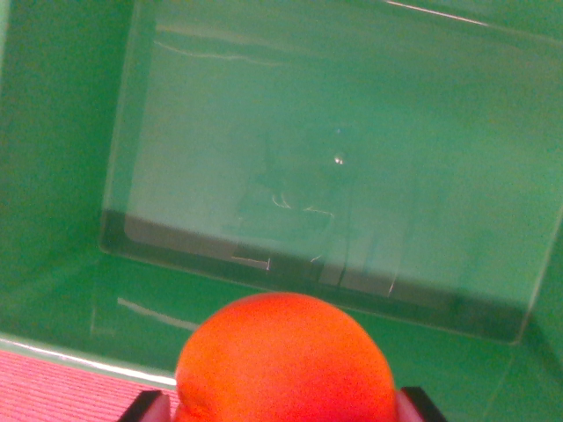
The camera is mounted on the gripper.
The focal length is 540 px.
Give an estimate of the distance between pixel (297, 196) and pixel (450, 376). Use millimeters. 170
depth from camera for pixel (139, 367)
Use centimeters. 31.8
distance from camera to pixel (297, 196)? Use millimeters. 415
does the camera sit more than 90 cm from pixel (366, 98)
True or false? False
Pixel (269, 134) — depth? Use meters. 0.408
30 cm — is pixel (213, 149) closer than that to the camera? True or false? False
